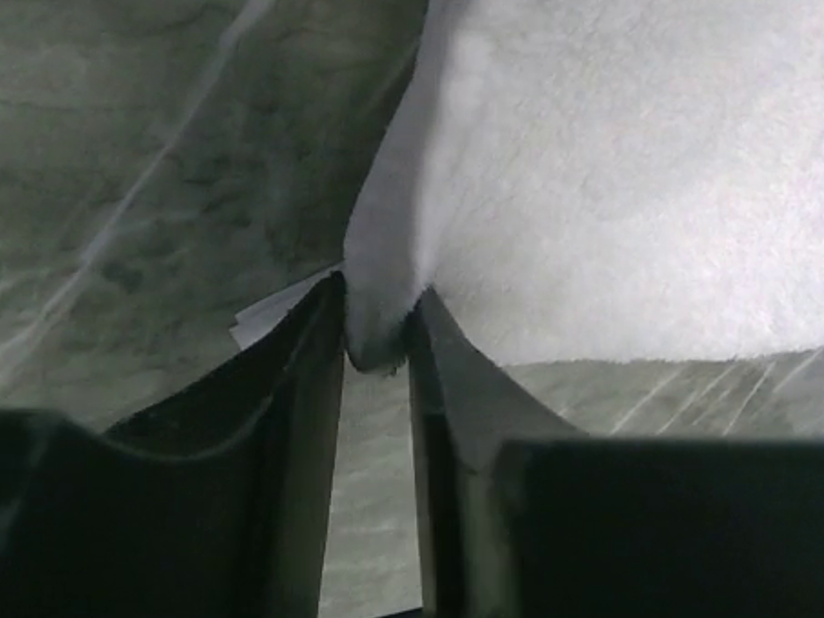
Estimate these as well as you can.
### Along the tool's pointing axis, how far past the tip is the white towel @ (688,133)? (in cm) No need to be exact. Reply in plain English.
Around 4 centimetres forward.

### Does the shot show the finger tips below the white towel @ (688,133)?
Yes.

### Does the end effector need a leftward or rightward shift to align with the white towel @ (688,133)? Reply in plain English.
The answer is right.

